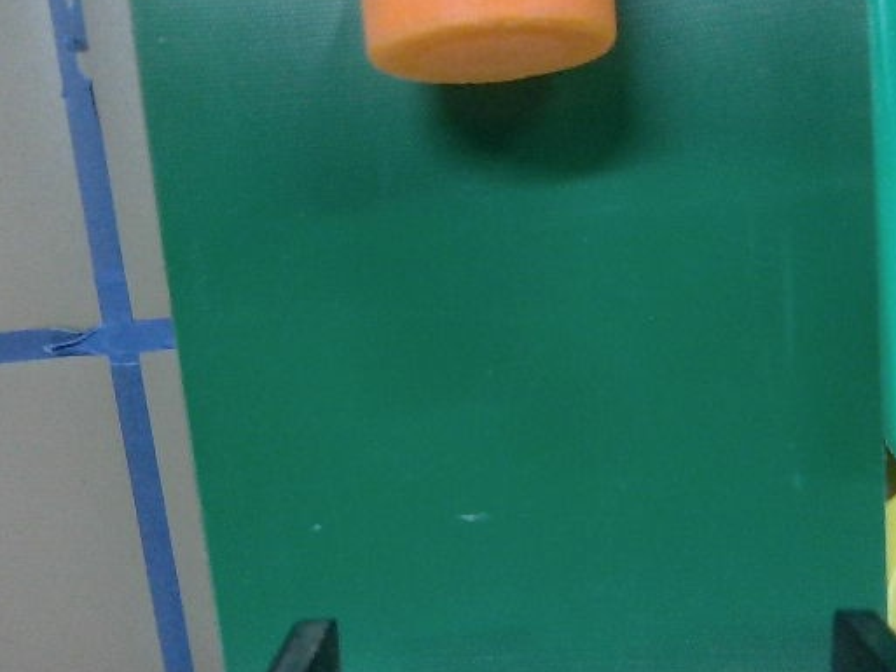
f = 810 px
shift to point the jaws at the orange cylinder at 468,2 (inches) = left: 0.8 and up: 4.4
